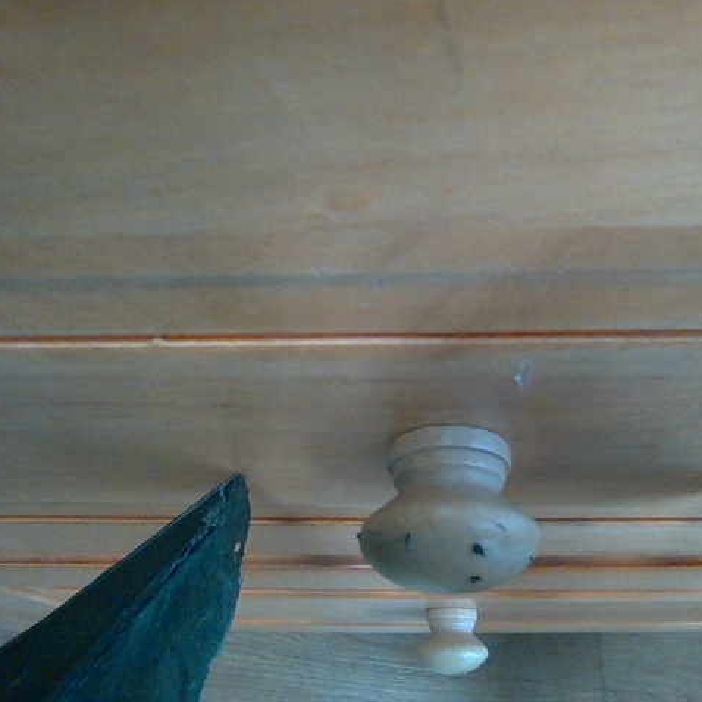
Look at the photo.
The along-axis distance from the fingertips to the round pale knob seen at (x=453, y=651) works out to 4.7 cm.
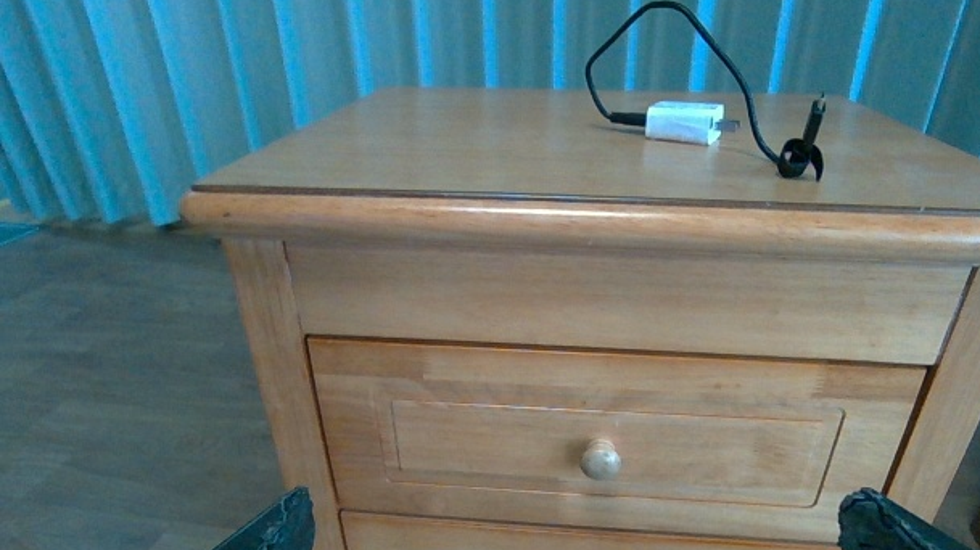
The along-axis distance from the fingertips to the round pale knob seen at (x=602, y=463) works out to 23.2 cm.
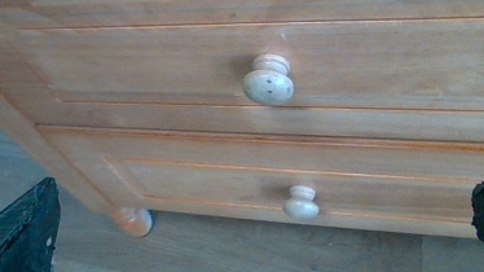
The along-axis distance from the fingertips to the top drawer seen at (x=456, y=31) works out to 11.6 cm.
